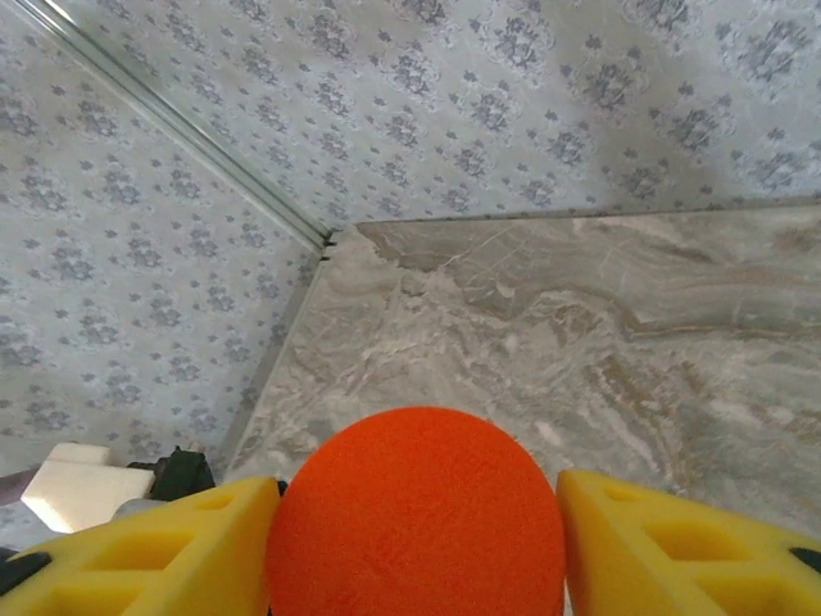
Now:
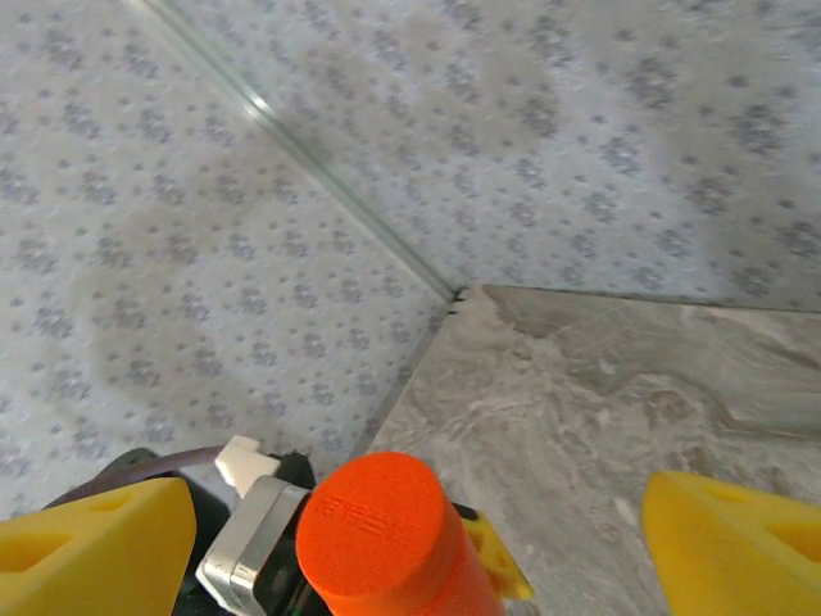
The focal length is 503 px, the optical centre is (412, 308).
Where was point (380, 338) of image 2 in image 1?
[246, 295]
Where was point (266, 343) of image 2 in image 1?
[99, 316]
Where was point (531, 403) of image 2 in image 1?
[431, 340]
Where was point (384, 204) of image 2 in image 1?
[231, 135]
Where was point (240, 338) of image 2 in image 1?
[61, 313]
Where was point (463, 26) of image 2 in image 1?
out of view
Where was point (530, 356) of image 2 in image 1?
[421, 291]
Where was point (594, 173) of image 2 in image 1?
[486, 69]
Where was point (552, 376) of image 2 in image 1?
[449, 309]
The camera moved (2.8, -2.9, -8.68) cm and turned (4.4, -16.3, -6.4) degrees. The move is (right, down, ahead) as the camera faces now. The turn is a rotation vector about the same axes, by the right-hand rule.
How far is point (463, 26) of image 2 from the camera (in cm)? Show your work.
Match in image 1: out of view, so can't triangulate
Depth by eye ≈ 44.8 cm
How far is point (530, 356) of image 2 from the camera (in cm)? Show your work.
Match in image 1: (421, 291)
Lens distortion: small
Corrected for the turn = (421, 291) rotated by (-4.4, 16.3, 6.4) degrees = (568, 339)
Parallax in x = 568 - 530 = 38 px
Pixels from centre = 568 - 412 = 156 px
Depth = (focal length × move right - pixels from centre × move ahead) / parallax = (503 × 2.8 - 156 × (-8.68)) / 38 = (1408.4 - (-1354.08)) / 38 = 2762.48 / 38 = 72.7 cm
